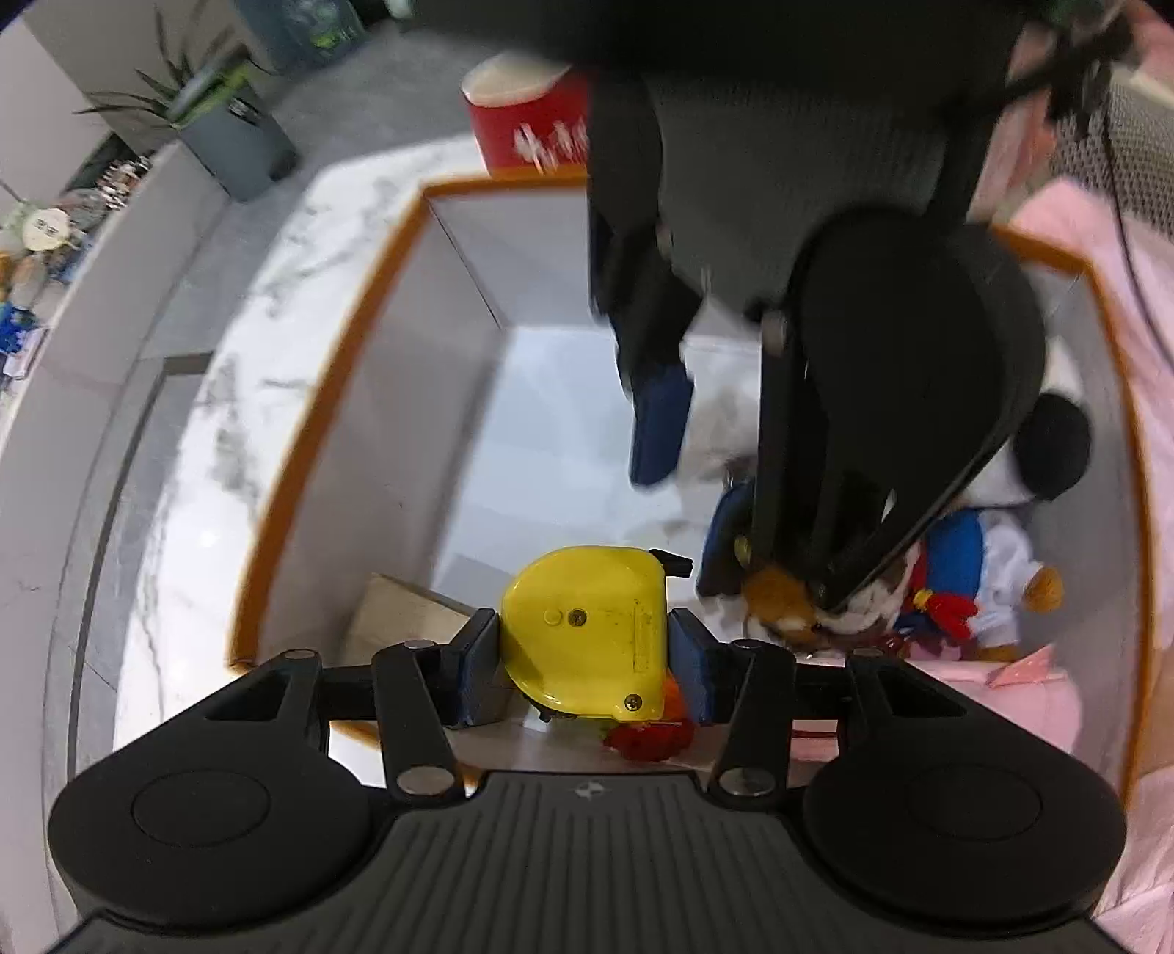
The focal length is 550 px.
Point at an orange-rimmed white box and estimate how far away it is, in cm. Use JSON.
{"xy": [331, 412], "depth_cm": 18.2}
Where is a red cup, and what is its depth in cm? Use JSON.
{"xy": [529, 125], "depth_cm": 29.0}
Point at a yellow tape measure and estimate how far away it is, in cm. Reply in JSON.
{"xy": [588, 628], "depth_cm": 13.1}
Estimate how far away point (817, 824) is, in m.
0.049
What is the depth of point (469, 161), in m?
0.362
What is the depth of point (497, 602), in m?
0.233
